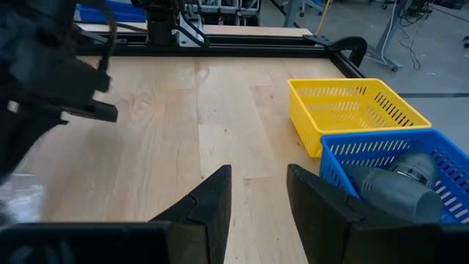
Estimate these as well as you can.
Q1. Sideways distance, fingertips to the blue bin located at x=370, y=149 (inches)?
A1. Right by 5.7 inches

Q2. Would you say the yellow bin located at x=338, y=105 is less than 6 inches from the gripper's fingertips? Return a boolean.
A2. False

Q3. Would moving the gripper 3 inches in its pointing direction leave it still before the blue bin located at x=370, y=149? Return a boolean.
A3. True

